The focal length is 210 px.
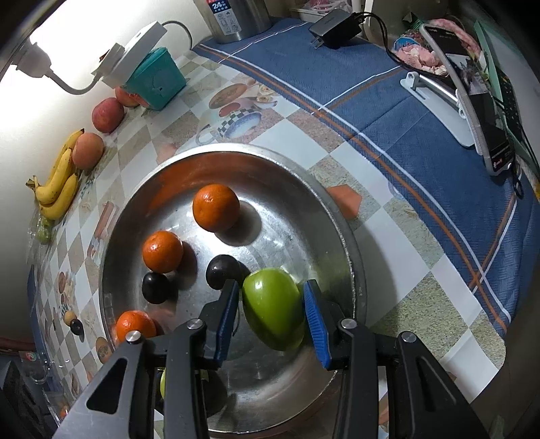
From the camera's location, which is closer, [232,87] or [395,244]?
[395,244]

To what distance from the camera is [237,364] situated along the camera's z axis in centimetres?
13.8

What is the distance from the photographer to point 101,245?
214mm

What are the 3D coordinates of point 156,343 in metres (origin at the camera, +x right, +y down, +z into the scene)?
(-0.045, 0.044, 0.065)

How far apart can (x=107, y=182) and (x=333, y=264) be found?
0.33m

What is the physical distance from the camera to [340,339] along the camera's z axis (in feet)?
0.23

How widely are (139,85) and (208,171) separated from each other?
8.10 inches

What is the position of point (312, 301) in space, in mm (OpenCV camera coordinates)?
(21, 34, 95)

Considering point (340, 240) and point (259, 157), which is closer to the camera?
point (340, 240)

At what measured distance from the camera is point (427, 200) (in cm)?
12.9

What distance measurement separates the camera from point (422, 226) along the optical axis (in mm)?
126

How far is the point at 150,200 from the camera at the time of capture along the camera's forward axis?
0.579 ft

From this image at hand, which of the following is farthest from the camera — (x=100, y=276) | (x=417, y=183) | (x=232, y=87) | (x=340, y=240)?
(x=232, y=87)

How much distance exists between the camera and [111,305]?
15.6 cm

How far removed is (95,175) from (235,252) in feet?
1.07

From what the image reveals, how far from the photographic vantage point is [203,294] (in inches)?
6.28

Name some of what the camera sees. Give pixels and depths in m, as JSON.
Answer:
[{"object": "bowl", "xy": [347, 230], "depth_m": 0.111}]

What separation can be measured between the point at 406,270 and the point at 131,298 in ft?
0.82
